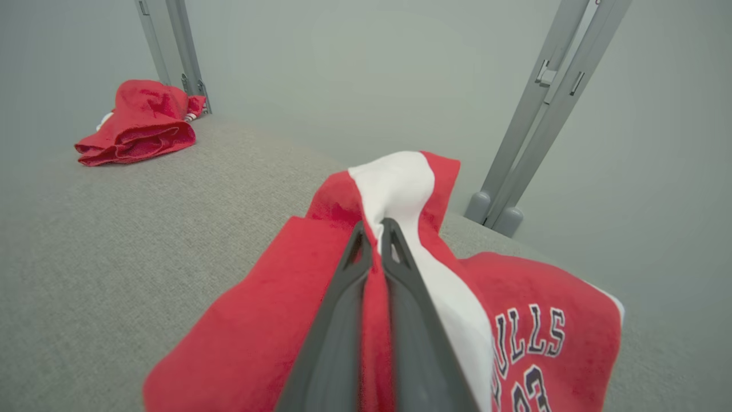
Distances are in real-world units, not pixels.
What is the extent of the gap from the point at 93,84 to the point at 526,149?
1.094 metres

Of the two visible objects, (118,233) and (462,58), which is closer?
(118,233)

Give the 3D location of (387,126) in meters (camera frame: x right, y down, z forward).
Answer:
(0.051, -0.181, 0.649)

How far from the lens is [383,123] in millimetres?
651

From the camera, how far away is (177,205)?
28.9 cm

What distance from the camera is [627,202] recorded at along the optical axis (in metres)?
0.453

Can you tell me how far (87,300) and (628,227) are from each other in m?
0.713

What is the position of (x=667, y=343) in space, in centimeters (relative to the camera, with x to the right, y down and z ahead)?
(26.5, 12.2, 23.2)

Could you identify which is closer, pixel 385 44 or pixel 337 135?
pixel 385 44

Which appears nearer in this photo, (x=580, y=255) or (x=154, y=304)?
(x=154, y=304)

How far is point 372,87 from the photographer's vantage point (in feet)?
2.037

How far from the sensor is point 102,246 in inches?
9.49

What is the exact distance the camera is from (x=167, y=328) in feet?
0.637

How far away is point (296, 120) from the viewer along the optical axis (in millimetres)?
806

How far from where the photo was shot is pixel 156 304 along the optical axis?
207 millimetres

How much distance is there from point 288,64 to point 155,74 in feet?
1.578

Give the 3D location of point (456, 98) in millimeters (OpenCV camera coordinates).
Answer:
(174, -202, 536)

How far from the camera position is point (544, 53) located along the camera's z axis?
0.429 meters

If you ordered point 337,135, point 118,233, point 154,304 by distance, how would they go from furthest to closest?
point 337,135
point 118,233
point 154,304

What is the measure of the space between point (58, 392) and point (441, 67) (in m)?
0.617

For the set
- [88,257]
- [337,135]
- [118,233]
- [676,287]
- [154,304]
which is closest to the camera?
[154,304]

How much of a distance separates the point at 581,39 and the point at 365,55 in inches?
14.95

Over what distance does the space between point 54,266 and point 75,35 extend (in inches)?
32.02
